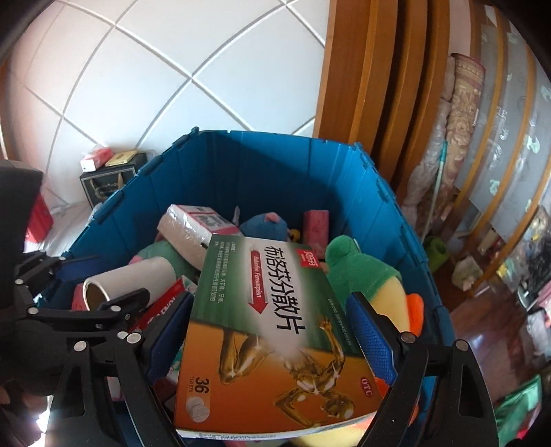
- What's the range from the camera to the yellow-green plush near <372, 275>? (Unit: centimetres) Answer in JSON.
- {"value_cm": 14.8}
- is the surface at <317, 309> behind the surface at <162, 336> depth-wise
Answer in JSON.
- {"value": true}
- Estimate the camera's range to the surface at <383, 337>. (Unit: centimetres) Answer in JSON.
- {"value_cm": 7.1}
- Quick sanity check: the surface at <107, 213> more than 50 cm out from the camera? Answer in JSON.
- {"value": false}
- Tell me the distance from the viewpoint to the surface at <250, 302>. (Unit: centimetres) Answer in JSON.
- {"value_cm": 10.8}
